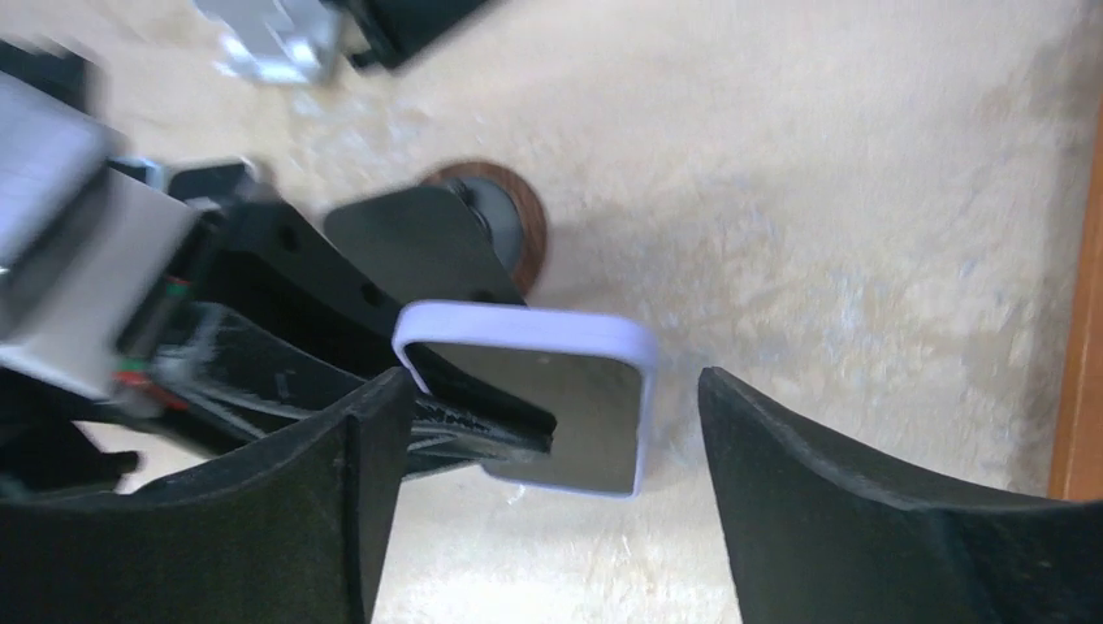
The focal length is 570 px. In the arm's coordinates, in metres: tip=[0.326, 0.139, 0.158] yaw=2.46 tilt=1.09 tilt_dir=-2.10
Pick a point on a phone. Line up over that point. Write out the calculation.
Phone: at (565, 364)
Spot straight below the gripper: (572, 382)
Offset right in the picture ≈ 0.000 m
Offset up in the picture ≈ 0.004 m
Picture right, in the arm's axes = (cos(yaw), sin(yaw)) = (cos(2.46), sin(2.46)) = (-0.777, 0.630)
Picture up, in the arm's axes = (-sin(yaw), cos(yaw)) = (-0.630, -0.777)
Move = offset right * picture right + offset up * picture up = 0.000 * (-0.777, 0.630) + 0.004 * (-0.630, -0.777) = (-0.003, -0.003) m
Goal = tip + move = (0.326, 0.139) + (-0.003, -0.003) = (0.323, 0.136) m
Distance to move = sqrt((-0.003)^2 + (-0.003)^2) = 0.004 m
Lined up before moving (within 0.02 m)? 0.004 < 0.02, so yes
